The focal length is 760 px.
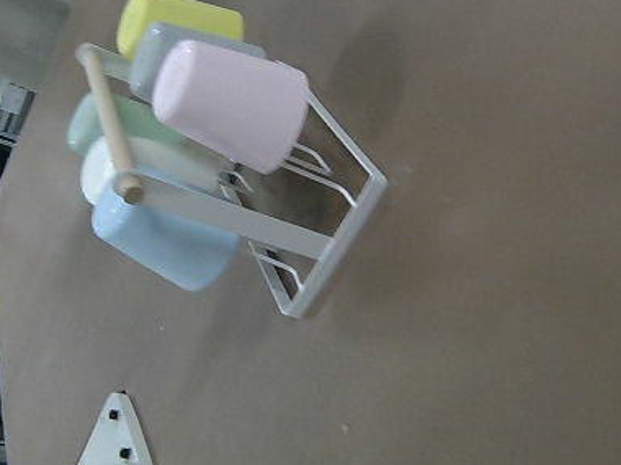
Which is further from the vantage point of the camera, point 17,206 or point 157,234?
point 17,206

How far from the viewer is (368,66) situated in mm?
600

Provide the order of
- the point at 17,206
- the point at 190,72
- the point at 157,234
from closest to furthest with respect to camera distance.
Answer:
the point at 190,72, the point at 157,234, the point at 17,206

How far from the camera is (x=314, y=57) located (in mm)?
675

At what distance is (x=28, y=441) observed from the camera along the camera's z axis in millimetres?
1071

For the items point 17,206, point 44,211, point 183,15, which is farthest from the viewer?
point 17,206

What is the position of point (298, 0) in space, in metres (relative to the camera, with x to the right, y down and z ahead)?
(-0.012, -0.226, 0.736)

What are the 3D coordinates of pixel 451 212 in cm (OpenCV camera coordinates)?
(8.9, -1.2, 47.3)

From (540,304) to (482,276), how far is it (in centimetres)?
4.7

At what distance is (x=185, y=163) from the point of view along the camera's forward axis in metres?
0.574

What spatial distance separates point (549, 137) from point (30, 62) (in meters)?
2.029

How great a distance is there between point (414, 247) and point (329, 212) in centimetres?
10.9

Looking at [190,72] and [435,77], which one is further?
[435,77]

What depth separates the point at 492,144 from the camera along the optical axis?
1.509 feet

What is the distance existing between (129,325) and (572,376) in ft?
1.987

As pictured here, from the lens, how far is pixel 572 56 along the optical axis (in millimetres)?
425

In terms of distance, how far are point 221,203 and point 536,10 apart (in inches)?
9.13

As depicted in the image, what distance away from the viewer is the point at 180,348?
744mm

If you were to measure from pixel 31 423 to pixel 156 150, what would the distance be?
66.6cm

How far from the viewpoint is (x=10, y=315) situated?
4.424ft

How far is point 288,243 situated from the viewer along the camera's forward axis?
534 mm

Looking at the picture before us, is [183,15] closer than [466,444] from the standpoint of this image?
No

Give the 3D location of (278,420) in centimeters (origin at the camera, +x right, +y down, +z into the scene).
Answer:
(-2.4, 14.2, 56.9)
